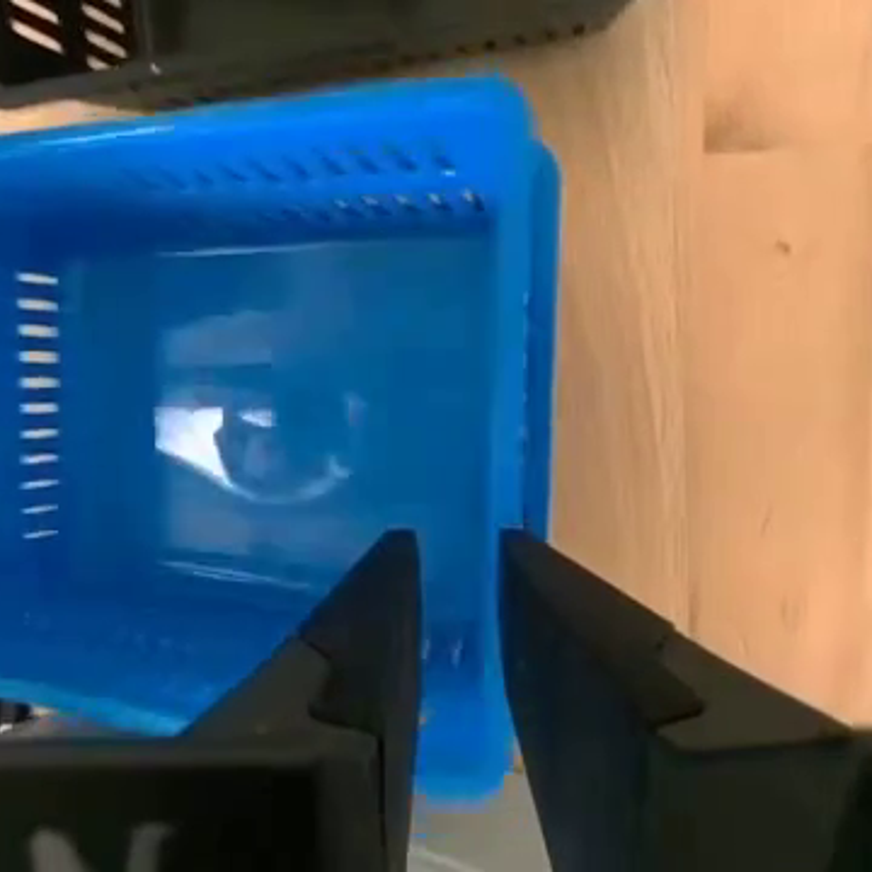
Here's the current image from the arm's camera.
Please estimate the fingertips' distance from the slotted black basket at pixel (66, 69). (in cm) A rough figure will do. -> 23 cm
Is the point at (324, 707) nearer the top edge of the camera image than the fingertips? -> no
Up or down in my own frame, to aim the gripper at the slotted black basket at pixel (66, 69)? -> up
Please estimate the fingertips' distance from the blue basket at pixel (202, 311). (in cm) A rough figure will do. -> 19 cm
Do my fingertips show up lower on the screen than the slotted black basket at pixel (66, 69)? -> yes
